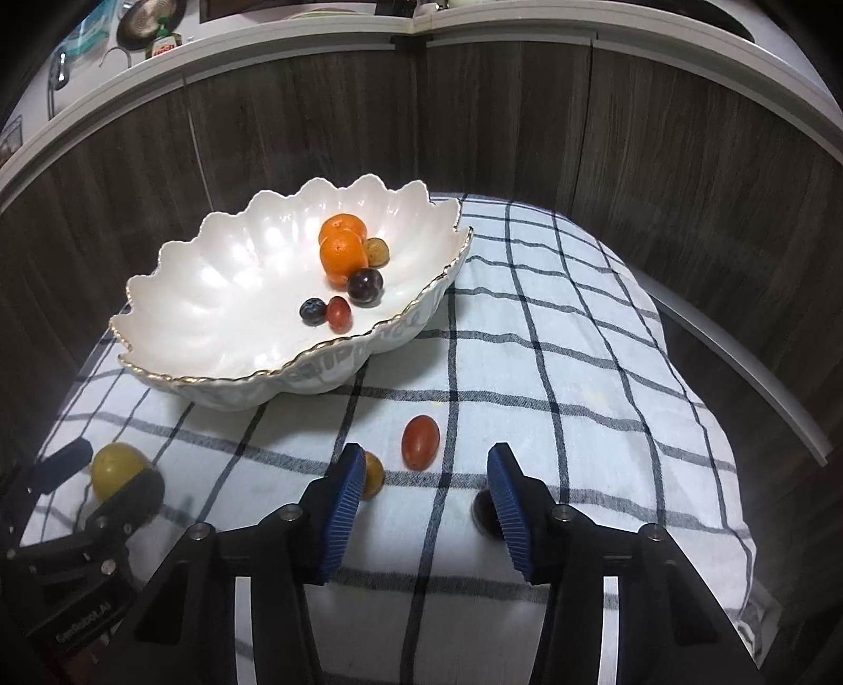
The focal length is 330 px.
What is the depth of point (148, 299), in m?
0.196
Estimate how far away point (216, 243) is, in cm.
27.0
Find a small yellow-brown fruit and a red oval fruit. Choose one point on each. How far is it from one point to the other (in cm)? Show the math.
Small yellow-brown fruit: pixel (375, 248), depth: about 26.6 cm
Red oval fruit: pixel (420, 441), depth: about 15.7 cm
Difference across the image: about 14.3 cm
Depth difference = 26.6 - 15.7 = 10.9 cm
Straight-line distance = sqrt(difference across the image^2 + depth difference^2) = sqrt(14.3^2 + 10.9^2) = 18.0 cm
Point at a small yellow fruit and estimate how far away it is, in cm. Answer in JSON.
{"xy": [373, 460], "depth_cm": 14.7}
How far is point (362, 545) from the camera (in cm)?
13.2
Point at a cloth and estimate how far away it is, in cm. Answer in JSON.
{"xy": [542, 353], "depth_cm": 21.0}
